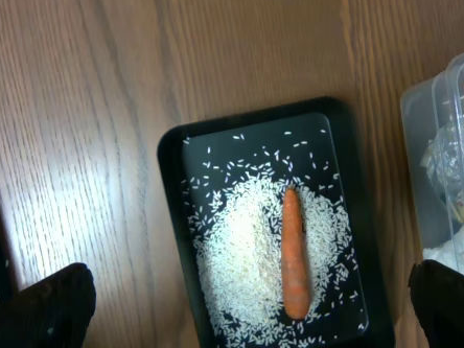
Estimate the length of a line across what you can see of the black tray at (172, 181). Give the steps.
Actual size ≈ 20.6 cm
Opposite edges: (179, 257), (371, 219)
Size in the image = √((371 - 179)² + (257 - 219)²) = 196 px
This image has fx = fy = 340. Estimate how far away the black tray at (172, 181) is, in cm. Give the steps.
Depth = focal length · actual size / size in the image = 340 · 20.6 / 196 = 35.7 cm
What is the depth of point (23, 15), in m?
0.34
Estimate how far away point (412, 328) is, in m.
0.38
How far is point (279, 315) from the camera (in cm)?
36.0
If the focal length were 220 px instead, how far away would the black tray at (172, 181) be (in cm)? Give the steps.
Depth = focal length · actual size / size in the image = 220 · 20.6 / 196 = 23.1 cm
